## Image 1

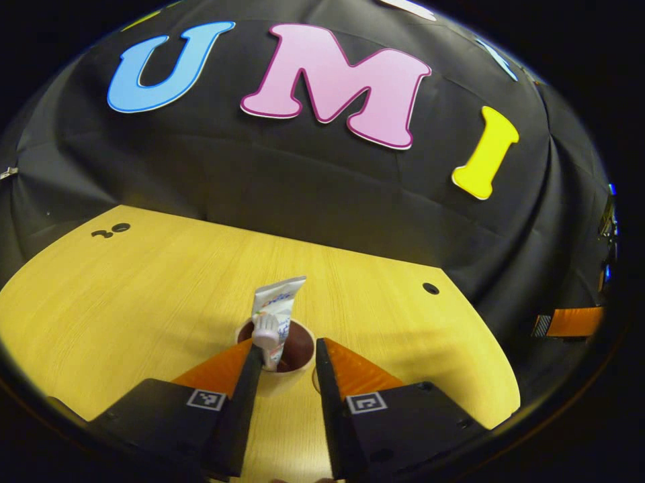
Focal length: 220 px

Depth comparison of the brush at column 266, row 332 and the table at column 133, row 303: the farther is the table.
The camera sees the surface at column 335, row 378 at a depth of 9.0 centimetres.
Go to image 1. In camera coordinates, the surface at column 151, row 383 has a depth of 5.1 centimetres.
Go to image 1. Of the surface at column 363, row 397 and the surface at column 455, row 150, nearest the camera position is the surface at column 363, row 397.
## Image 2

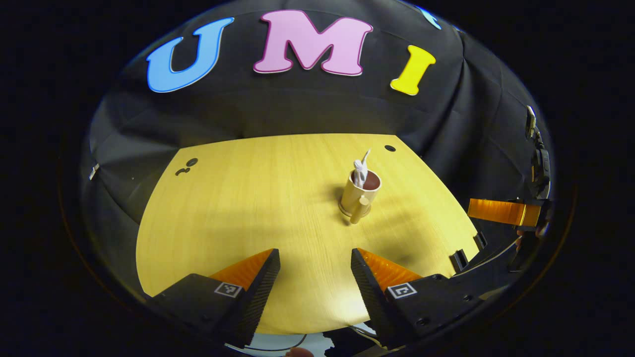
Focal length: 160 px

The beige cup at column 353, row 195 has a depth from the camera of 34.4 centimetres.
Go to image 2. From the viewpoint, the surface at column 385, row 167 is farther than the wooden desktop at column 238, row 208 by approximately 18.3 centimetres.
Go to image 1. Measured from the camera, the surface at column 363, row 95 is 33.9 centimetres away.
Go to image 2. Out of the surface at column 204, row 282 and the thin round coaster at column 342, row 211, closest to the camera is the surface at column 204, row 282.
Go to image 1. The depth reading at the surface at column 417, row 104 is 34.6 centimetres.
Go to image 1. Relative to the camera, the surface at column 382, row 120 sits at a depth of 37.2 centimetres.
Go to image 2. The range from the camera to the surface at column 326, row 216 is 38.3 centimetres.
